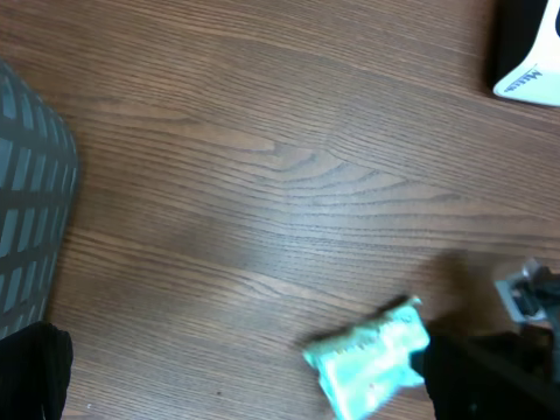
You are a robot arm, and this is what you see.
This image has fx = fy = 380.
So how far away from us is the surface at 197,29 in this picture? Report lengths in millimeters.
344 mm
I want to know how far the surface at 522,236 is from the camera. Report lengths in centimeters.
39.2 cm
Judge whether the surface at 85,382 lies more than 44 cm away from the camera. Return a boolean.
False
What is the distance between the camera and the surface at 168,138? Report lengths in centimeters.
34.0 cm
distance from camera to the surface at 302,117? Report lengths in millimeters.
359 mm
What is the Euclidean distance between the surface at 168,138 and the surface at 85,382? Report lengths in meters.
0.236 m
